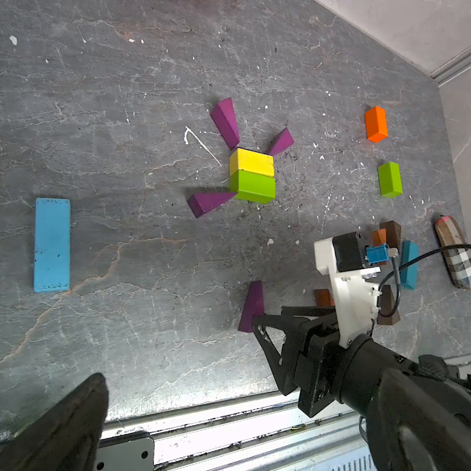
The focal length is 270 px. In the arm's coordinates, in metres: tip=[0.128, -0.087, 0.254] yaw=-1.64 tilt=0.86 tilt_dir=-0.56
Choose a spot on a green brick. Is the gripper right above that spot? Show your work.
Green brick: at (254, 186)
Where the gripper would land: (137, 338)
Offset right in the picture ≈ 0.130 m
Offset up in the picture ≈ 0.181 m
Picture right, in the arm's axes = (cos(yaw), sin(yaw)) = (cos(-1.64), sin(-1.64)) = (-0.069, -0.998)
Picture up, in the arm's axes = (-sin(yaw), cos(yaw)) = (0.998, -0.069)
Move = offset right × picture right + offset up × picture up = 0.130 × (-0.069, -0.998) + 0.181 × (0.998, -0.069) = (0.172, -0.142) m
Goal = tip + move = (0.128, -0.087) + (0.172, -0.142) = (0.300, -0.229) m
Distance to move = √(0.172² + (-0.142)²) = 0.223 m
Lined up (within 0.02 m)? 0.223 ≥ 0.02, so no
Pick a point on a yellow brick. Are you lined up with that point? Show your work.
Yellow brick: at (249, 161)
Where the gripper would land: (137, 338)
Offset right in the picture ≈ 0.121 m
Offset up in the picture ≈ 0.215 m
Picture right, in the arm's axes = (cos(yaw), sin(yaw)) = (cos(-1.64), sin(-1.64)) = (-0.069, -0.998)
Picture up, in the arm's axes = (-sin(yaw), cos(yaw)) = (0.998, -0.069)
Move = offset right × picture right + offset up × picture up = 0.121 × (-0.069, -0.998) + 0.215 × (0.998, -0.069) = (0.206, -0.136) m
Goal = tip + move = (0.128, -0.087) + (0.206, -0.136) = (0.334, -0.223) m
Distance to move = √(0.206² + (-0.136)²) = 0.247 m
Lined up (within 0.02 m)? 0.247 ≥ 0.02, so no
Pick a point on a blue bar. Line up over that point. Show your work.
Blue bar: at (52, 209)
Where the gripper would land: (137, 338)
Offset right in the picture ≈ -0.094 m
Offset up in the picture ≈ 0.119 m
Picture right, in the arm's axes = (cos(yaw), sin(yaw)) = (cos(-1.64), sin(-1.64)) = (-0.069, -0.998)
Picture up, in the arm's axes = (-sin(yaw), cos(yaw)) = (0.998, -0.069)
Move = offset right × picture right + offset up × picture up = -0.094 × (-0.069, -0.998) + 0.119 × (0.998, -0.069) = (0.125, 0.086) m
Goal = tip + move = (0.128, -0.087) + (0.125, 0.086) = (0.253, -0.001) m
Distance to move = √(0.125² + 0.086²) = 0.152 m
Lined up before the move (within 0.02 m)? 0.152 ≥ 0.02, so no
